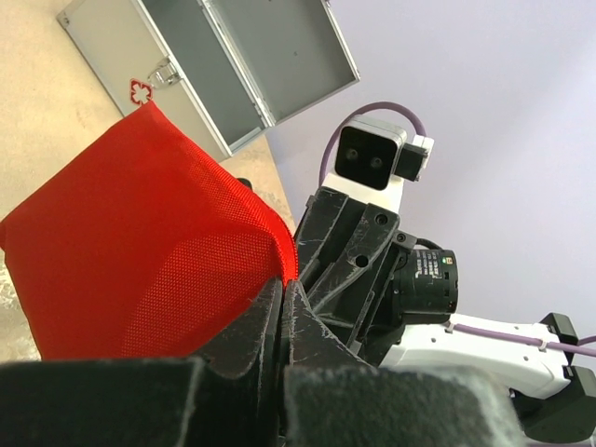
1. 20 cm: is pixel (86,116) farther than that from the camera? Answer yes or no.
Yes
